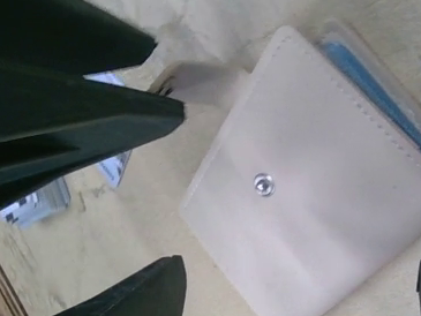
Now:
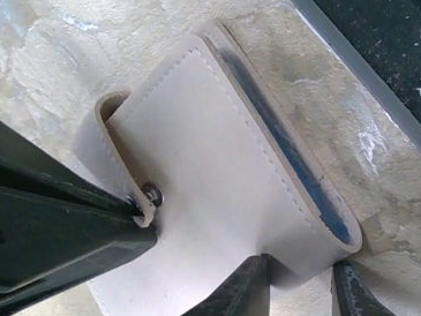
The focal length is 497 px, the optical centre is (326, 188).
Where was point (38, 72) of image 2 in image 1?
[210, 19]
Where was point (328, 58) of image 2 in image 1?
out of view
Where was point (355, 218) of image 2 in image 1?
out of view
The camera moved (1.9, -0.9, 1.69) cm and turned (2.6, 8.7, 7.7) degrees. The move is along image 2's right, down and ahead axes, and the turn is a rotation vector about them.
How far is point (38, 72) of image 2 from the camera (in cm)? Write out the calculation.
In image 1: (210, 19)
Lens distortion: small
With the camera's turn undone = (210, 19) rotated by (-2.6, -8.7, -7.7) degrees = (108, 58)
Disparity in x = 108 − 38 = 70 px
Pixels from centre = 108 − 326 = -218 px
Depth = (focal length × move right − pixels from centre × move ahead) ÷ disparity = (497 × 1.9 − (-218) × 1.69) ÷ 70 = (944.3 − (-368.42)) ÷ 70 = 1312.72 ÷ 70 = 18.8 cm
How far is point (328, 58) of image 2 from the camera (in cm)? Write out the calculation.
In image 1: out of view, so can't triangulate
Estimated depth ≈ 13.6 cm
